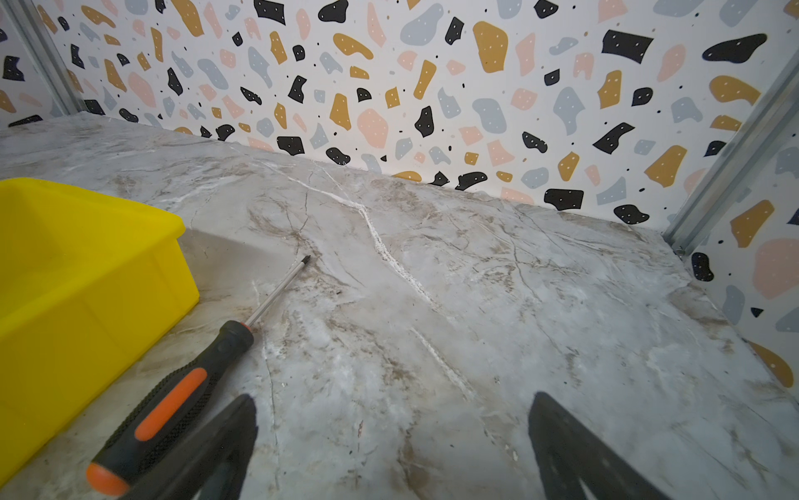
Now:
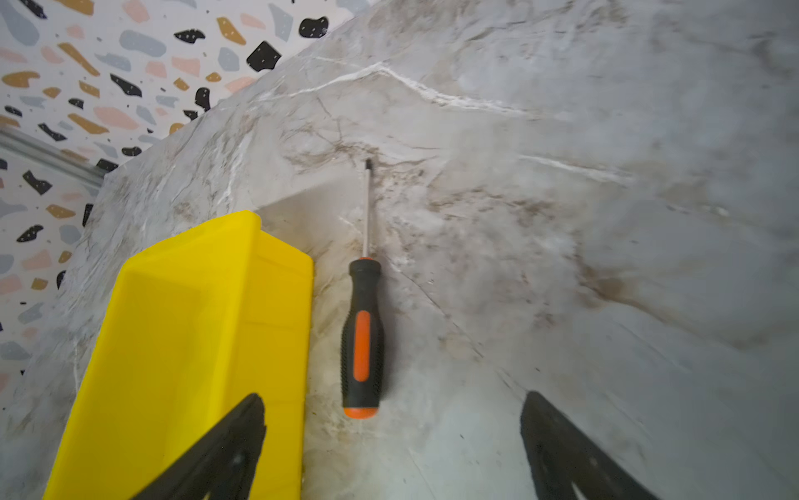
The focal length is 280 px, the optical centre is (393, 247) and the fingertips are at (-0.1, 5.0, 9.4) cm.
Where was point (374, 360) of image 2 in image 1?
[171, 427]
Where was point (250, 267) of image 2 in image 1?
[134, 260]
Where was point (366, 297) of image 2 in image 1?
[216, 359]
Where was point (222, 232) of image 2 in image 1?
[139, 217]
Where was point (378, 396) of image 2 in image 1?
[142, 472]
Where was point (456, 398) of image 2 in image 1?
out of view
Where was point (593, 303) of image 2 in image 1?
[398, 485]
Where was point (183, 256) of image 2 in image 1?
[81, 211]
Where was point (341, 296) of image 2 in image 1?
[195, 348]
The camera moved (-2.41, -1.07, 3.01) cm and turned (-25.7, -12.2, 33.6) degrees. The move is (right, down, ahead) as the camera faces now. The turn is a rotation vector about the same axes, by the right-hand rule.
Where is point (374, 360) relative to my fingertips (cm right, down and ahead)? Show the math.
In image 1: (171, 427)
Lens distortion: small
Corrected for the turn = (171, 427) rotated by (25.7, 12.2, -33.6) degrees = (350, 329)
Parallax in y = 329 - 360 = -31 px
Pixels from centre = 329 - 247 = 82 px
Depth = (focal length * move down - pixels from centre * move ahead) / parallax = (280 * (-1.07) - 82 * 3.01) / (-31) = (-299.6 - 246.82) / (-31) = -546.42 / (-31) = 17.6 cm
Right of the camera ~ -1.2 cm
Down from the camera ~ 6.7 cm
From the fingertips = (right, down, depth) - fingertips = (-1.2, 6.7, 17.6) - (-0.1, 5.0, 9.4) = (-1.1, 1.7, 8.2) cm
Between the fingers? no
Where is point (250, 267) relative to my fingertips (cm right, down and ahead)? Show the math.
In image 1: (134, 260)
Lens distortion: small, but non-square pixels can throw off triangulation
Depth ~ 18.5 cm
Right of the camera = (x - centre x) * depth / focal length = (250 - 393) * 18.5 / 280 = -9.4 cm
Down from the camera = (y - centre y) * depth / focal length = (267 - 247) * 18.5 / 280 = 1.3 cm
From the fingertips = (right, down, depth) - fingertips = (-9.4, 1.3, 18.5) - (-0.1, 5.0, 9.4) = (-9.3, -3.7, 9.1) cm
Between the fingers? no
